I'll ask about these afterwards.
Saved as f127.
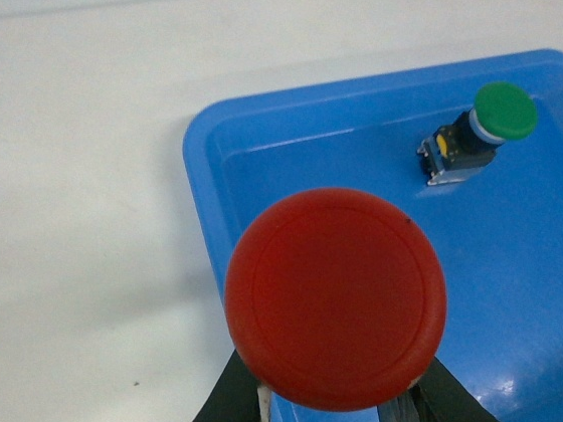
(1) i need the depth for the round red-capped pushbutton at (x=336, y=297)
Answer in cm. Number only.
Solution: 6.5
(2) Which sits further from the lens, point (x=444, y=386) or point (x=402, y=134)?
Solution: point (x=402, y=134)
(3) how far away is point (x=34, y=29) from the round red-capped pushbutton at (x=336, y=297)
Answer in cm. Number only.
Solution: 34.5
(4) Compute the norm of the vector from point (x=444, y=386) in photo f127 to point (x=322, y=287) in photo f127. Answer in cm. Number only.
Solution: 2.8
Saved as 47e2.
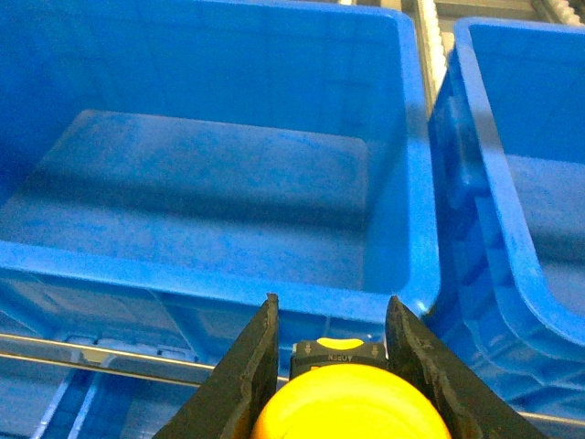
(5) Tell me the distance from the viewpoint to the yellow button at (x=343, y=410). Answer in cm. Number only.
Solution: 6.4
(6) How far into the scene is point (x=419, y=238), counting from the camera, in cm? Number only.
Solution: 20.2
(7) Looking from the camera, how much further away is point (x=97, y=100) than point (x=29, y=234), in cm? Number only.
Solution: 10.2
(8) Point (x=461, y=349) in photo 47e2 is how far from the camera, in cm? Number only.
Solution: 25.6
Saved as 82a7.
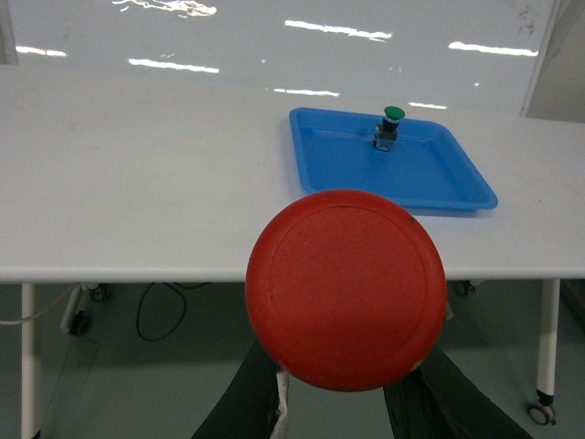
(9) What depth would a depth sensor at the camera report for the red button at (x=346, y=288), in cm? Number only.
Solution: 6.7
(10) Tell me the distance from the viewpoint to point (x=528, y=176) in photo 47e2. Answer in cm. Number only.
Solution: 46.6
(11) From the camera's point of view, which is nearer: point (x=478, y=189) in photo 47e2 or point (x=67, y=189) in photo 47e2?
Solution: point (x=478, y=189) in photo 47e2
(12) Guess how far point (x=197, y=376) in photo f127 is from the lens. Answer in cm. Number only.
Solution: 23.5
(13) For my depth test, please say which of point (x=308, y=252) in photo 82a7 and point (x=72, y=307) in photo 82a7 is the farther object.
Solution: point (x=72, y=307) in photo 82a7
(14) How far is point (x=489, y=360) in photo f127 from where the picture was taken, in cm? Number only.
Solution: 26.1
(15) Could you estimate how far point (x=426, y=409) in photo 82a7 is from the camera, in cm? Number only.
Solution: 6.7
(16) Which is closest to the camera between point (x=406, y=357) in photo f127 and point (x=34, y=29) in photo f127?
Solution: point (x=406, y=357) in photo f127
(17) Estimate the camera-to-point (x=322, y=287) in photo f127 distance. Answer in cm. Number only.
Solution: 6.5
